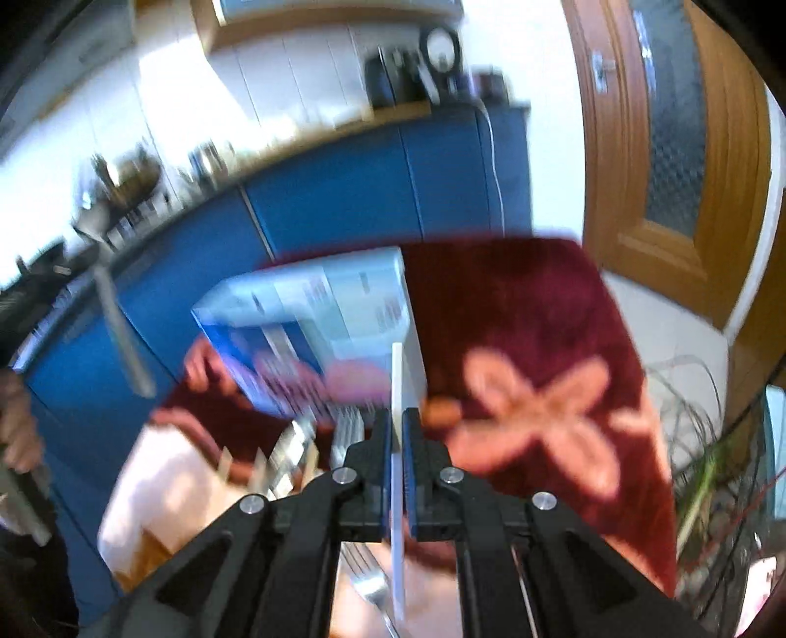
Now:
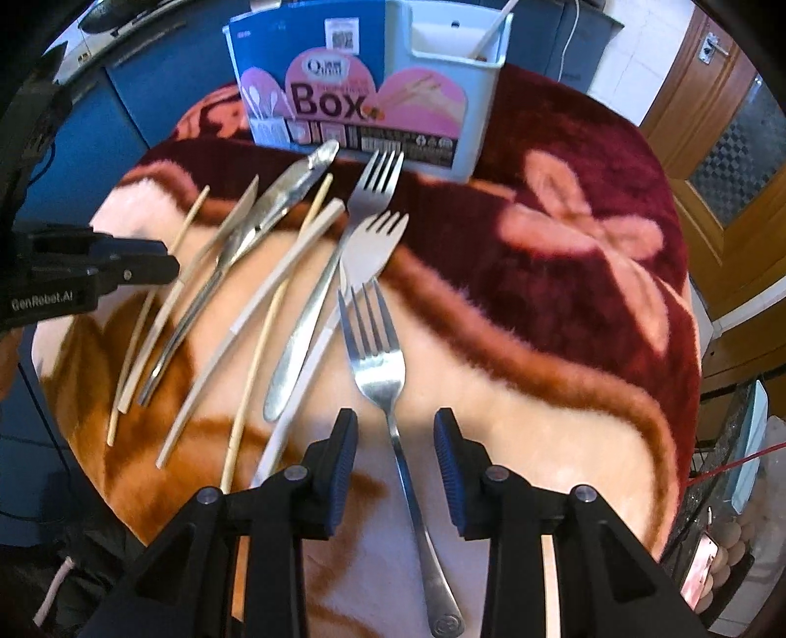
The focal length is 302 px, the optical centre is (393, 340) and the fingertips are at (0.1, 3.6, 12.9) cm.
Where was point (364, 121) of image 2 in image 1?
[324, 399]
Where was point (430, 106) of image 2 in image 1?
[365, 384]
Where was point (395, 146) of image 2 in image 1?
[352, 407]
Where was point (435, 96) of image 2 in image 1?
[365, 377]
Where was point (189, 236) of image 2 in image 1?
[224, 490]
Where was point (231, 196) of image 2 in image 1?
[246, 460]
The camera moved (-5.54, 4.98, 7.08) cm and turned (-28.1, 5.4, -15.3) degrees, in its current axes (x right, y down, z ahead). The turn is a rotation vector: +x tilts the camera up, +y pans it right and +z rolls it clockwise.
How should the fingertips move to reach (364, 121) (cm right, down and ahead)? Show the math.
Match in image 1: (324, 399)
Lens distortion: too large to triangulate
Estimated depth ≈ 15.0 cm
Right of the camera ≈ -1.8 cm
Down from the camera ≈ -13.5 cm
Offset = (right, down, depth) − fingertips = (-1.8, -13.5, 15.0) − (0.1, 3.6, 12.9) = (-1.9, -17.1, 2.1) cm
If I closed now, would that point be between the fingertips? no
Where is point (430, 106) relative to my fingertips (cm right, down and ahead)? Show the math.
Match in image 1: (365, 384)
Lens distortion: too large to triangulate
Estimated depth ≈ 13.2 cm
Right of the camera ≈ 2.1 cm
Down from the camera ≈ -13.2 cm
Offset = (right, down, depth) − fingertips = (2.1, -13.2, 13.2) − (0.1, 3.6, 12.9) = (2.0, -16.8, 0.3) cm
If I closed now, would that point be between the fingertips? no
